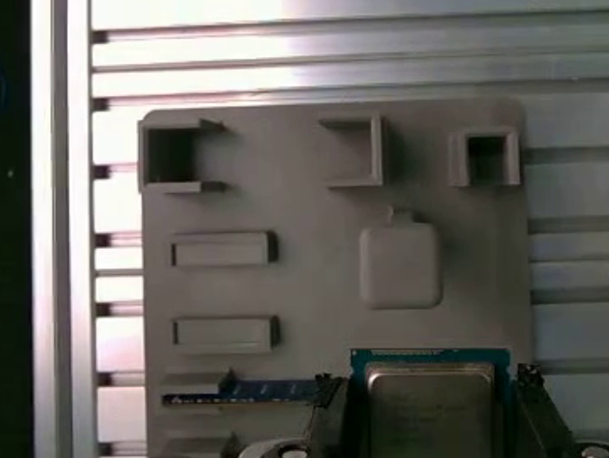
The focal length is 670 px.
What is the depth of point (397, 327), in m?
0.375
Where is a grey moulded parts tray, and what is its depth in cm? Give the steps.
Pixel: (277, 185)
Endpoints: (142, 281), (528, 263)
Size in pixels = √((528 − 142)² + (281 − 263)²) = 386 px
Physical size ≈ 21.9 cm
Distance from the camera = focal length × physical size / size in pixels = 670 × 21.9 / 386 = 38.0 cm
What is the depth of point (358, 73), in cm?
38.9
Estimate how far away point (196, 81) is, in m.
0.392
